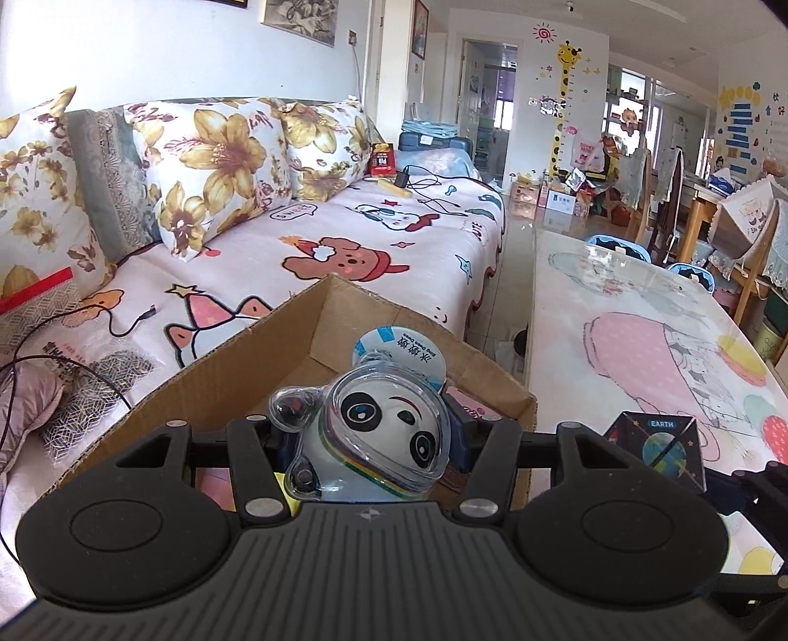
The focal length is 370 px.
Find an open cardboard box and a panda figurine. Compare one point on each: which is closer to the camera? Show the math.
Open cardboard box: pixel (344, 336), depth: about 28.2 cm
Panda figurine: pixel (388, 428), depth: about 11.3 cm
Depths: 11.3 < 28.2
Closer: panda figurine
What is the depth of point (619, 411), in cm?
29.0
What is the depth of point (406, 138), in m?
1.649
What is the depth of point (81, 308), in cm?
43.3
